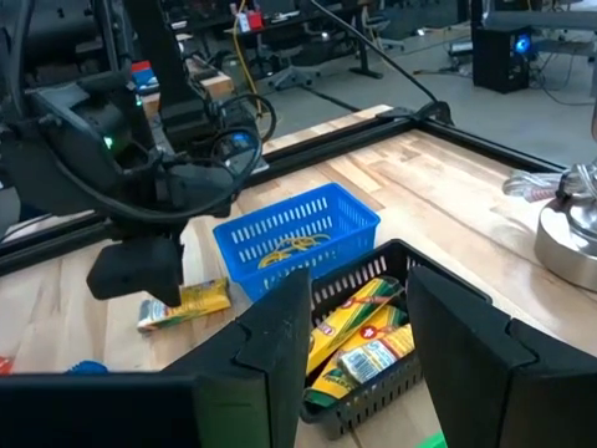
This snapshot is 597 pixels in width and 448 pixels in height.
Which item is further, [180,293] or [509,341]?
[180,293]

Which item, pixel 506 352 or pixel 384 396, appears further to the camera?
pixel 384 396

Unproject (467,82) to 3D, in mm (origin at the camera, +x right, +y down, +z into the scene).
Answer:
(1500, -1256, 3491)

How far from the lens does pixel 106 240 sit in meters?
0.618

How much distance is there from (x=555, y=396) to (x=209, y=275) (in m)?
0.456

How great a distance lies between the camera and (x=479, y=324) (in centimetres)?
7.0

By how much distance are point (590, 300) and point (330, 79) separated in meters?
4.259

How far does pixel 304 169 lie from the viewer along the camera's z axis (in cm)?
67.6

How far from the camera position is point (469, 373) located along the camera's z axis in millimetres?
68

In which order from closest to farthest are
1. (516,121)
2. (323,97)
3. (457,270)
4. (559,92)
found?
(457,270)
(516,121)
(559,92)
(323,97)

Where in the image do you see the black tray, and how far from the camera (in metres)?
(367, 342), 0.298 metres

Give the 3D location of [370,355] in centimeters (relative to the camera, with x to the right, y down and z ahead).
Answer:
(5.1, 9.3, 28.5)

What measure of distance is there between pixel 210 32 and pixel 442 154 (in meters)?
3.554

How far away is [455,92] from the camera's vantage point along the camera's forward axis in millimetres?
3331

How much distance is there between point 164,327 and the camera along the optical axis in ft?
1.380

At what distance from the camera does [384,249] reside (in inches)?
14.09

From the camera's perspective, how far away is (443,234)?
443mm

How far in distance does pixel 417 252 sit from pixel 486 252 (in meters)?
0.105
